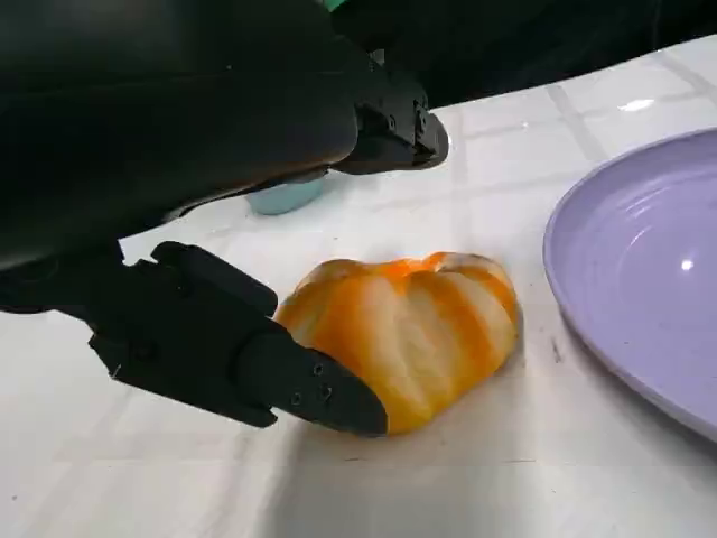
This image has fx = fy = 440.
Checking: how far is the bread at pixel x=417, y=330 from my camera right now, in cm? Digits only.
16.4
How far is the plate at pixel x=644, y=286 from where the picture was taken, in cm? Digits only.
19.2
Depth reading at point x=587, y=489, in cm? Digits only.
14.1
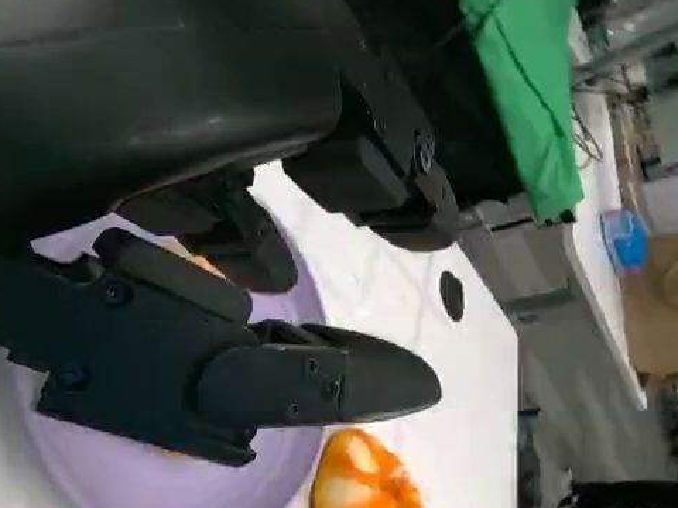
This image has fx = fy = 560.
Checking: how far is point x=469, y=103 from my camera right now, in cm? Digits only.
74.3
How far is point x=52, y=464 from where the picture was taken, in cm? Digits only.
21.2
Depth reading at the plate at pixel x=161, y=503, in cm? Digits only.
25.8
